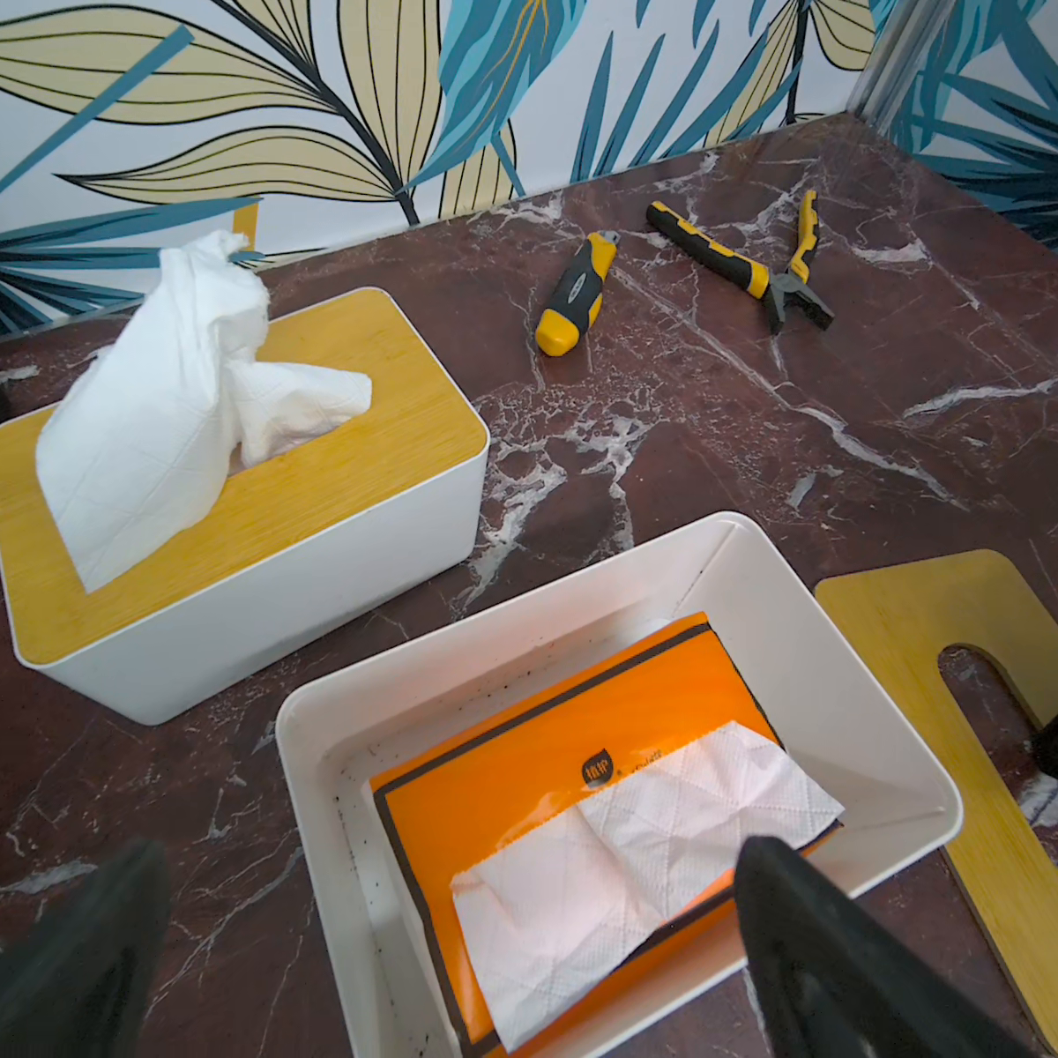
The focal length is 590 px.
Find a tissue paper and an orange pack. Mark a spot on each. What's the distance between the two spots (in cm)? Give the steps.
Tissue paper: pixel (577, 890), depth: about 19.7 cm
Orange pack: pixel (495, 780), depth: about 21.6 cm
Offset across the image: about 3.7 cm
Depth offset = 21.6 - 19.7 = 1.9 cm
Straight-line distance = sqrt(offset across the image^2 + depth offset^2) = sqrt(3.7^2 + 1.9^2) = 4.2 cm
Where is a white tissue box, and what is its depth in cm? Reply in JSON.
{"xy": [331, 526], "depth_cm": 25.5}
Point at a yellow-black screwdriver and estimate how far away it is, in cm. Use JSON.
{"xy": [577, 299], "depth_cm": 43.9}
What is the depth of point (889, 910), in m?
0.267
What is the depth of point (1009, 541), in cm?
36.3
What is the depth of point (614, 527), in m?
0.367
